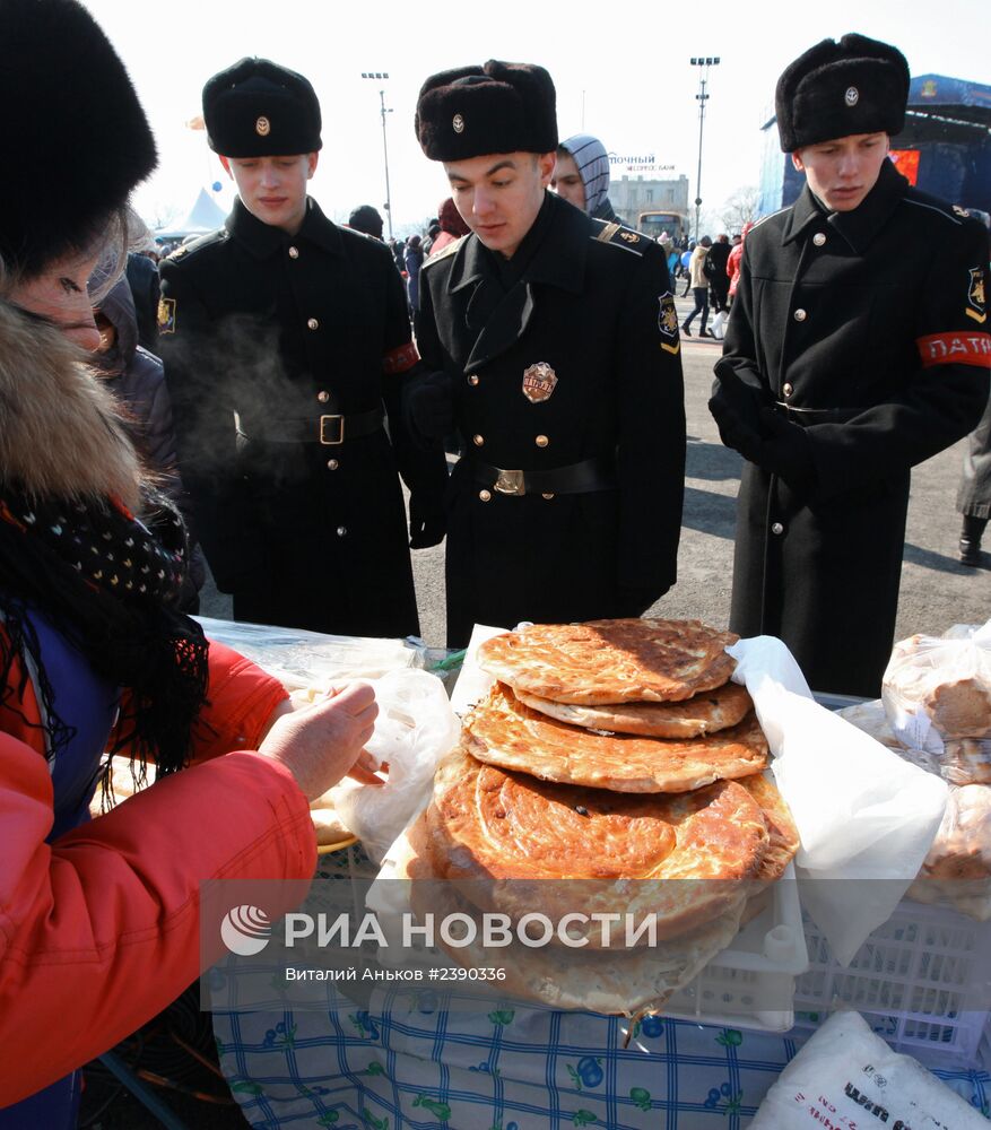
Looking through the camera, point (38, 609) is about 913 millimetres away.
The scene depth at the clear plastic bag at pixel (314, 652) is 1585 millimetres.
Between the black glove at pixel (738, 411) and the clear plastic bag at pixel (314, 652), the distance is 729 millimetres.
The vector from the black fur ushanka hat at pixel (486, 111) to the golden baked pastry at pixel (589, 848) has a length of 1069 millimetres.
The white plastic crate at pixel (753, 971) and the white paper wrapper at pixel (841, 801) sit about 176 millimetres from each other.
In this image, the depth of the black glove at pixel (738, 411) is roughly 1758 millimetres.
